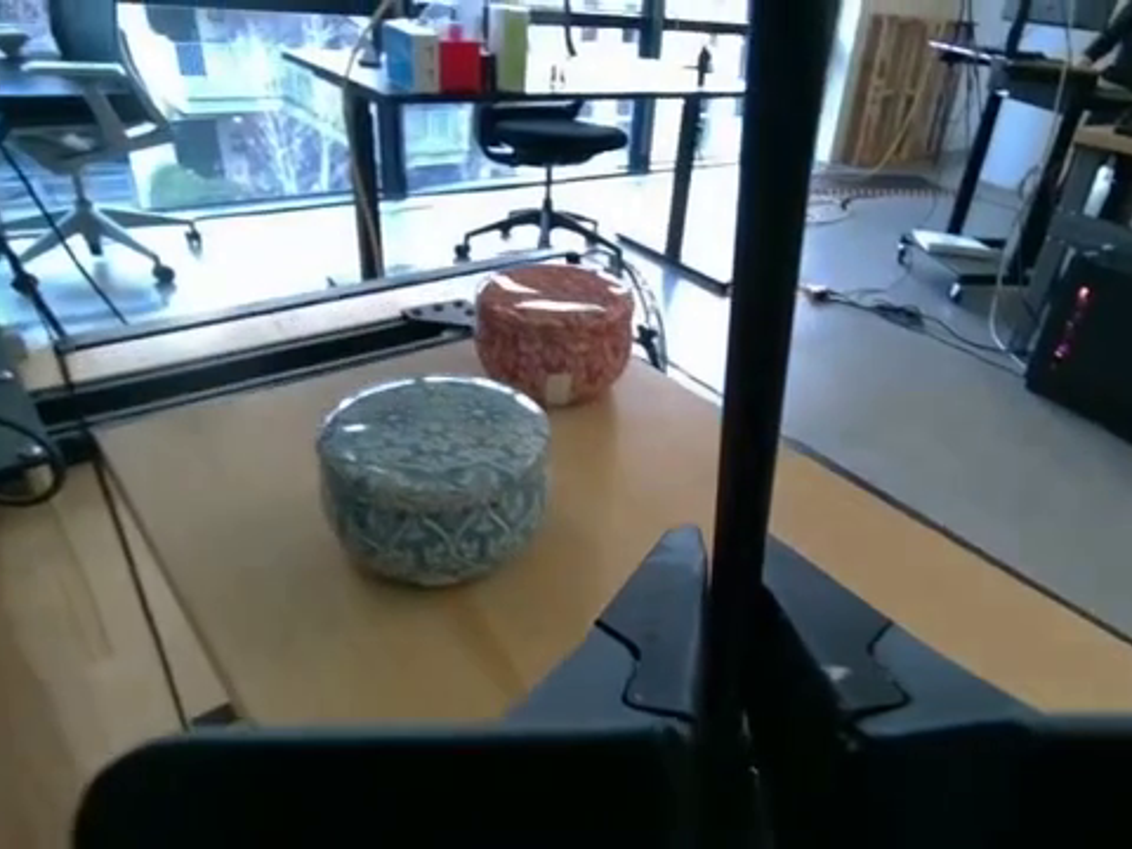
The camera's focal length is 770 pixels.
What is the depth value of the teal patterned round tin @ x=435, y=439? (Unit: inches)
around 7.8 in

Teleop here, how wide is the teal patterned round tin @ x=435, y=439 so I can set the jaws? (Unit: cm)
around 5.8 cm

